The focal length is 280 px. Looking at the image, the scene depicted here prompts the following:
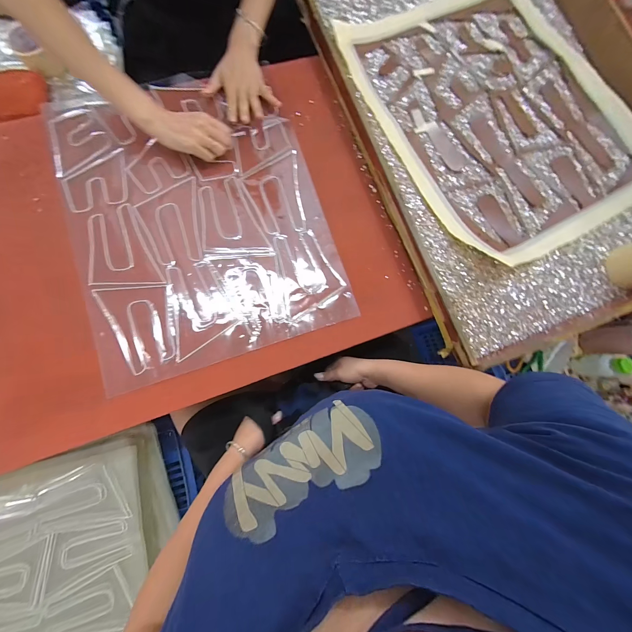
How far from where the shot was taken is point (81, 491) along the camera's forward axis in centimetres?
56.9

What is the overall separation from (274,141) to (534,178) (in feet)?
1.761

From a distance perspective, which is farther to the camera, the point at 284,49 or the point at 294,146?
the point at 284,49

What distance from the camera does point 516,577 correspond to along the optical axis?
14.1 cm

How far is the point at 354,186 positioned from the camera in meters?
0.551

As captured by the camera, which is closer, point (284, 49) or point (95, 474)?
point (95, 474)

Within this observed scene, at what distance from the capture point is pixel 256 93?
0.537 m

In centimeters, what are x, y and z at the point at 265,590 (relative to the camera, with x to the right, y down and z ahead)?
(-3.3, 17.6, 17.7)

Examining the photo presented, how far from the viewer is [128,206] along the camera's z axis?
50.0 centimetres

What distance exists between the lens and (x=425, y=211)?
1.730ft

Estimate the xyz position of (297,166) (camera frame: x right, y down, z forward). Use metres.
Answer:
(-0.035, -0.289, 0.534)

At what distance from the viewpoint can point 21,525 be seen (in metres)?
0.542

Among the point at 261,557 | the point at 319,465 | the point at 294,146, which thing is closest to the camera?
the point at 261,557

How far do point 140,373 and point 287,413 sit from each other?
26.0 cm

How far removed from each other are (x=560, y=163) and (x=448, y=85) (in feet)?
0.949

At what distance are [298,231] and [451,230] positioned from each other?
0.958ft

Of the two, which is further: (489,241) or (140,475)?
(140,475)

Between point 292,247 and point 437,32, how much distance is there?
58.9 centimetres

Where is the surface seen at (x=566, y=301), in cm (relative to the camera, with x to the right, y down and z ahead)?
(47.4, -2.8, 52.2)

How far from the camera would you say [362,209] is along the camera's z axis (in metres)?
0.544

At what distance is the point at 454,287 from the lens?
507 millimetres

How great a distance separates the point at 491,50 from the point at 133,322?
941mm

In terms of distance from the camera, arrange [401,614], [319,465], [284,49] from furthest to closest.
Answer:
[284,49] → [319,465] → [401,614]
